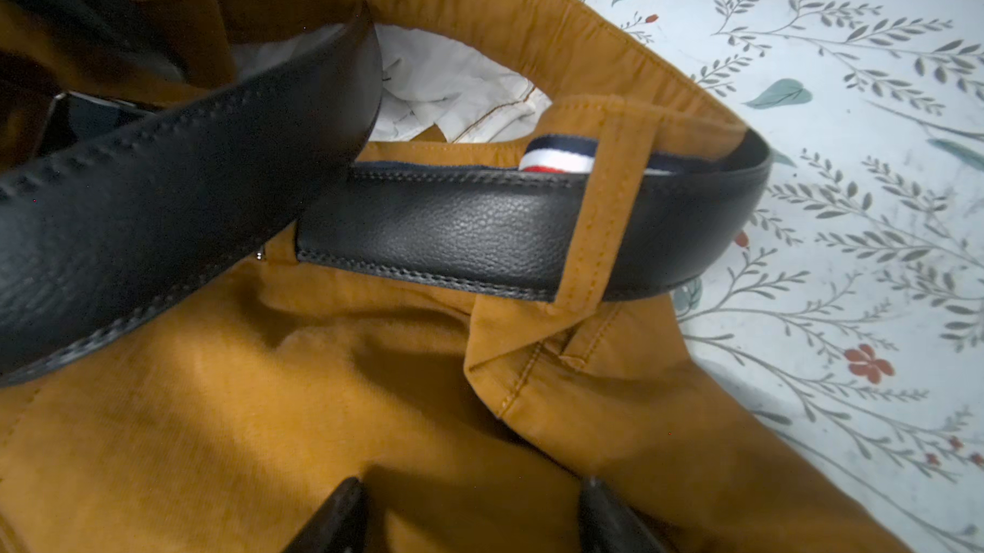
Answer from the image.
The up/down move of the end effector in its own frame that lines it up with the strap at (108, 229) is 68mm up.
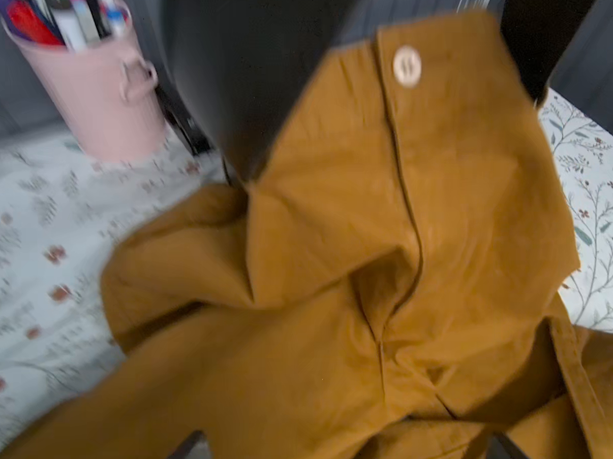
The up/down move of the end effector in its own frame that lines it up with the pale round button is 93mm up.
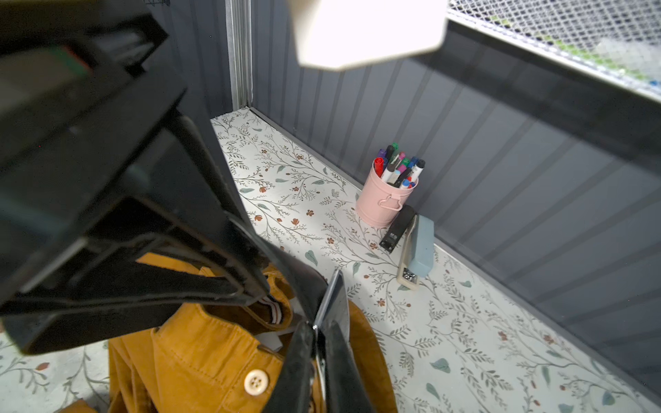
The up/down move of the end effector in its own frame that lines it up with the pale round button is 76mm down.
